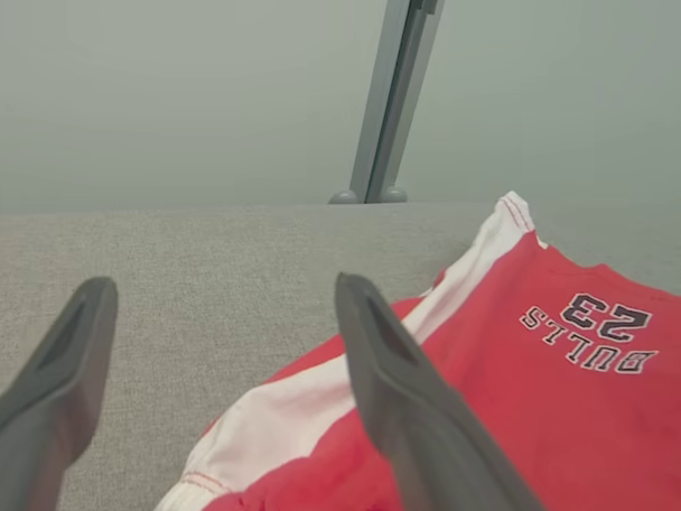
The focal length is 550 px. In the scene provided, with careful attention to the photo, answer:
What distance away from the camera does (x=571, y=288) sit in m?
0.334

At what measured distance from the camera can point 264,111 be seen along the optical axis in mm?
660

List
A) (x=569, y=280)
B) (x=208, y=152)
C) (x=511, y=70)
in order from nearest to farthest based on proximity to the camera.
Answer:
(x=569, y=280)
(x=208, y=152)
(x=511, y=70)

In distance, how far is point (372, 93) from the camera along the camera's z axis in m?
0.706

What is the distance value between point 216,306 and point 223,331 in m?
0.021

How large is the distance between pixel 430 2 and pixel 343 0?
11.3cm

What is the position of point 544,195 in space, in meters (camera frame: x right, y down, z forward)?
(0.299, -0.090, 0.891)

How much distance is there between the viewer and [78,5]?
1.709 ft

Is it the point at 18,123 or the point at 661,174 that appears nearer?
the point at 18,123

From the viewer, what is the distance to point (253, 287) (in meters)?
0.312

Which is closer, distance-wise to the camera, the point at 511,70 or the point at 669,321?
the point at 669,321

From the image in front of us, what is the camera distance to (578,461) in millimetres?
233

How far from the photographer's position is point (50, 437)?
66 millimetres

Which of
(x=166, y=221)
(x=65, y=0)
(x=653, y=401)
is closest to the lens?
(x=653, y=401)

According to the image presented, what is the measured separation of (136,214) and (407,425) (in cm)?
34.4

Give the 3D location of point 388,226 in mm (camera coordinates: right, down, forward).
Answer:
(33, -21, 416)

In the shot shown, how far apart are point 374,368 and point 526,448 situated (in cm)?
17.3

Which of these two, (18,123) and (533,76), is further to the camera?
(533,76)

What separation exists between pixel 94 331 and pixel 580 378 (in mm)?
248

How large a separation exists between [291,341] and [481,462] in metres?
0.209

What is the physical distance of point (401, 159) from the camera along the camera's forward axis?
0.781 meters

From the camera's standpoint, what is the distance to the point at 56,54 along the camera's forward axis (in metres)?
0.536

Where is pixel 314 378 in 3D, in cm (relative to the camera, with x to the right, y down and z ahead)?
(-1.0, 4.7, 21.2)
